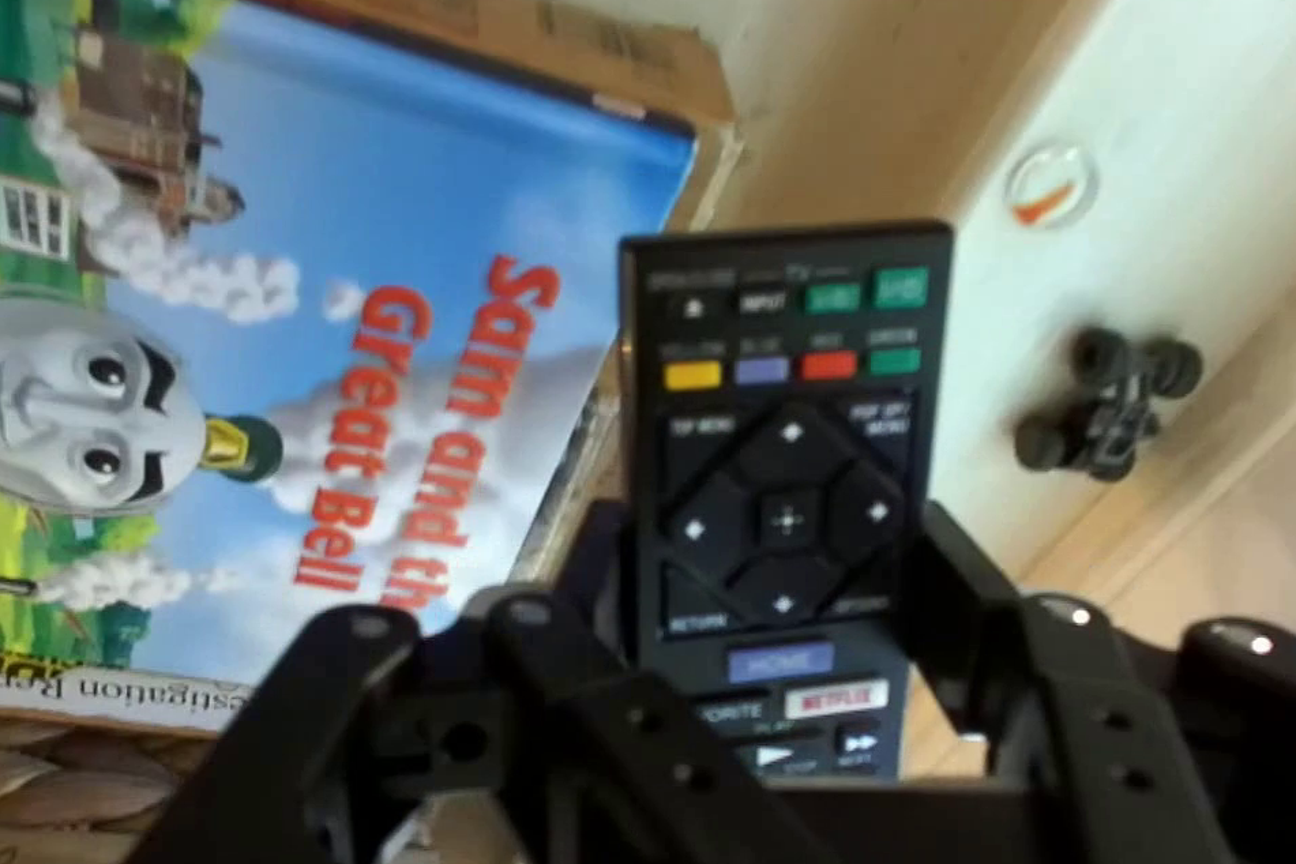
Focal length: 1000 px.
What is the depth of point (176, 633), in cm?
28.8
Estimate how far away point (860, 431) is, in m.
0.141
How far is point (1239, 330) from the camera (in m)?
0.225
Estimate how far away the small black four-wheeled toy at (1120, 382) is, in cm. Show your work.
Real size ≈ 3.5 cm
Edge pixels: (1063, 470), (1151, 336)
Size in pixels = √((1151 − 1063)² + (470 − 336)²) = 160 px
Depth = focal length × real size / size in pixels = 1000 × 3.5 / 160 = 21.9 cm
